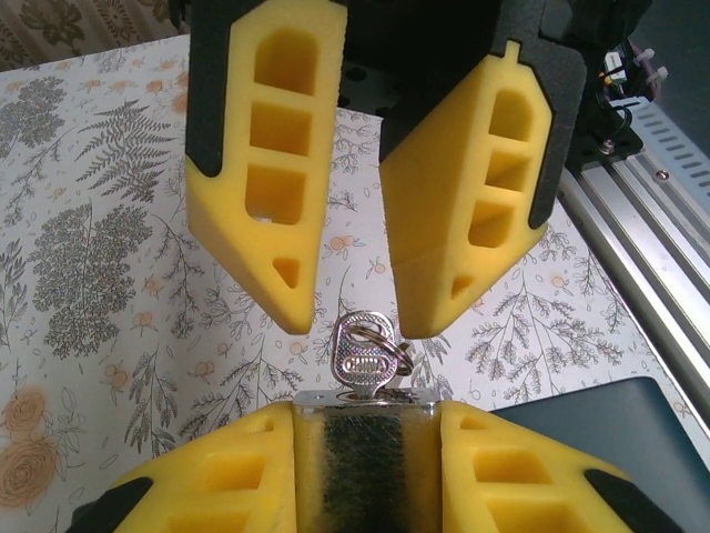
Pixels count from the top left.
Find the distance between the key at (365, 359) and the camera. No need to be exact. about 92 millimeters
Find the depth of point (201, 458). No need to be exact. about 70 millimeters
Which is closer to where the photo was taken from, the padlock at (365, 471) or point (117, 313)? the padlock at (365, 471)
please estimate depth for point (560, 160)
No need to be exact. about 97 millimeters
closer one? point (372, 193) / point (405, 191) point (405, 191)
How far do you reckon point (405, 191) is from the padlock at (365, 471)? No need to be exact. about 70 millimeters
Camera-to-point (60, 463) range? No need to be exact. about 283 millimeters
